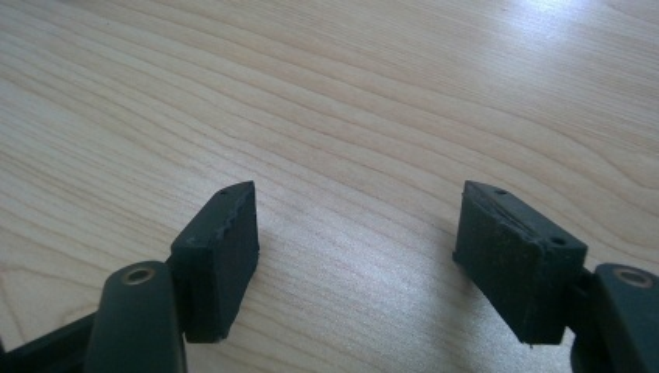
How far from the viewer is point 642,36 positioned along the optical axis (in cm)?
15.8

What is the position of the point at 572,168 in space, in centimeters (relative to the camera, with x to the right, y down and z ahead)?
(8.9, -0.6, 12.2)

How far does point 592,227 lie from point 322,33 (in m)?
0.134

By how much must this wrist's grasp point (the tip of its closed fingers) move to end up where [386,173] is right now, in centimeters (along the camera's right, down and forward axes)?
(1.2, -1.1, 0.9)

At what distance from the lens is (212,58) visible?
152mm

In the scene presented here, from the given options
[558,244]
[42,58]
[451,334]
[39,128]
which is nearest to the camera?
[558,244]

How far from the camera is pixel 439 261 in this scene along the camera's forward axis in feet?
0.344

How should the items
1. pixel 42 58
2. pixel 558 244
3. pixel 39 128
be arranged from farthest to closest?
pixel 42 58
pixel 39 128
pixel 558 244

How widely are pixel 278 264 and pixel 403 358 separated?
0.044m

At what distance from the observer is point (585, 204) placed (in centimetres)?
11.5

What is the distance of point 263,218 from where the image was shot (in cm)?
11.2

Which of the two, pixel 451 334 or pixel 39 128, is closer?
pixel 451 334

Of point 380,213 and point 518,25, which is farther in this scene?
point 518,25

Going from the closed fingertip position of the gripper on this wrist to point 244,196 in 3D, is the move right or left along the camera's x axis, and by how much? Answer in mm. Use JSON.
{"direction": "left", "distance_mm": 30}

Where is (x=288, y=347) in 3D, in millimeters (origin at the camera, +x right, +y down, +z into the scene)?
(-11, 44, 93)

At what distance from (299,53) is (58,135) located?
0.103 meters

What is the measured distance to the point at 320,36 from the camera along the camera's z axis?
0.521ft

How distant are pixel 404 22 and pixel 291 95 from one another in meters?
0.072

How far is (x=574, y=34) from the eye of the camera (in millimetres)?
159

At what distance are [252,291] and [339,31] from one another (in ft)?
0.407

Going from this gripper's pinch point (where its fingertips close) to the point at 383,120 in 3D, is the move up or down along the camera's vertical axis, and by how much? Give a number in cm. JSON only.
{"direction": "up", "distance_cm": 3.2}

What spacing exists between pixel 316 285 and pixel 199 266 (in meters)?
0.044

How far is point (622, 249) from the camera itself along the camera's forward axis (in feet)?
0.349

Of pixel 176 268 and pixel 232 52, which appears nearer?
pixel 176 268

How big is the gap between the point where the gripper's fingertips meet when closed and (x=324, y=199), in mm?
11

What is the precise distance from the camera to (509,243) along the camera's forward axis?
7.0 centimetres

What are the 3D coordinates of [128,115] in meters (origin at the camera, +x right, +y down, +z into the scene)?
(-0.080, -0.028, 0.135)
